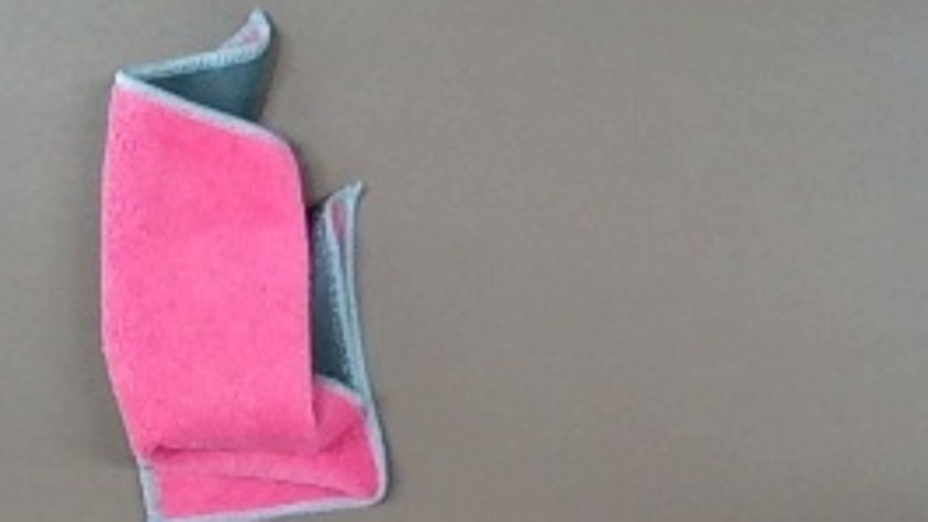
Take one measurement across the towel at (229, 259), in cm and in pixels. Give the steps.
Real size ~ 19.3 cm
Opposite edges: (206, 53), (259, 519)
Size in the image = sqrt((259 - 206)**2 + (519 - 53)**2) = 469 px
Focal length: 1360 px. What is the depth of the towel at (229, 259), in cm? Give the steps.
Distance from the camera = focal length * real size / size in the image = 1360 * 19.3 / 469 = 56.0 cm
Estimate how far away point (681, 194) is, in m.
0.561
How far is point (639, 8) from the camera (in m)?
0.552
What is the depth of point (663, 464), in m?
0.575
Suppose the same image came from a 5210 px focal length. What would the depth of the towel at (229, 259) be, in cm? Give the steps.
Distance from the camera = focal length * real size / size in the image = 5210 * 19.3 / 469 = 214.4 cm
